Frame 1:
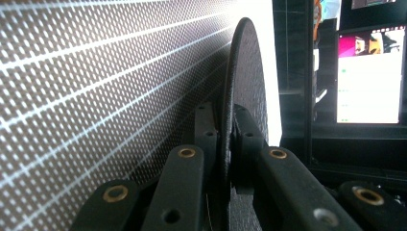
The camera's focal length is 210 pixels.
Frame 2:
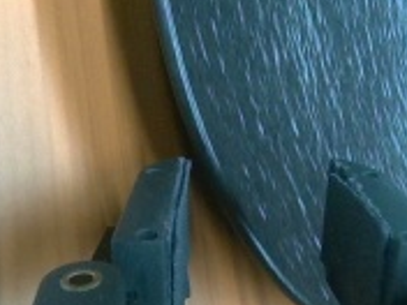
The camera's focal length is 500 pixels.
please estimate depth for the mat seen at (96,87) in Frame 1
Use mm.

Depth: 74 millimeters.

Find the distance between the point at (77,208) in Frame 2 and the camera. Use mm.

Roughly 105 millimeters.

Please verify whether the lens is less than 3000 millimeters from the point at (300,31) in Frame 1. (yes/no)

Yes.

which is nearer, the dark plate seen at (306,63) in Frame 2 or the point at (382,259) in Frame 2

I'd say the point at (382,259) in Frame 2.

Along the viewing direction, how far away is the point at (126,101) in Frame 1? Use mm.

That's 86 millimeters.

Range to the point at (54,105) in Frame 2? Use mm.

Looks like 104 millimeters.

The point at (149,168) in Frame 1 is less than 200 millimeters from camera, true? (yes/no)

Yes.

